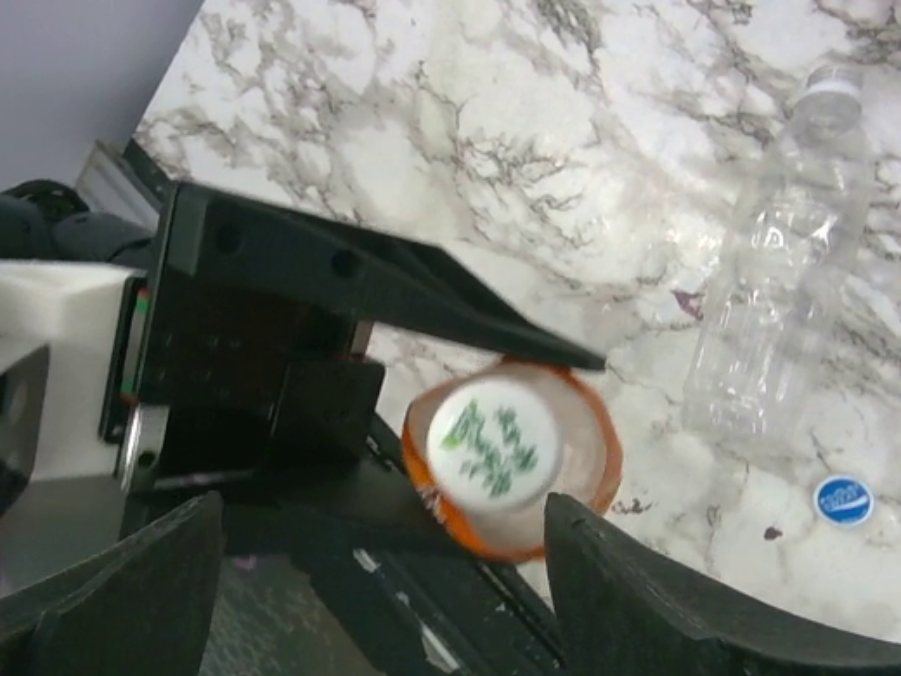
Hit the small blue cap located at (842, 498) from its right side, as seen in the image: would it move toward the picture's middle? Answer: Yes.
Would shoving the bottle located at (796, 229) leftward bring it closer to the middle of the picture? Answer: Yes.
